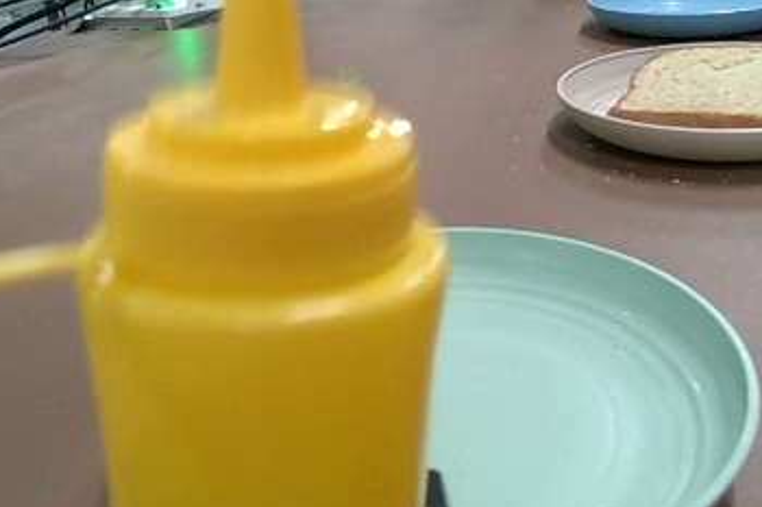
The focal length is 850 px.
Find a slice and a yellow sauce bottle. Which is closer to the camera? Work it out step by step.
Slice: pixel (708, 85), depth ≈ 52.9 cm
Yellow sauce bottle: pixel (264, 275), depth ≈ 8.3 cm
Compare the depths: 8.3 < 52.9
Closer to the camera: yellow sauce bottle
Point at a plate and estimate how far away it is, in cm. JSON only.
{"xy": [597, 390], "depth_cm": 28.5}
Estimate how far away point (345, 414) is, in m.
0.088
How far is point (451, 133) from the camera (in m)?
0.566
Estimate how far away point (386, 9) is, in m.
1.010
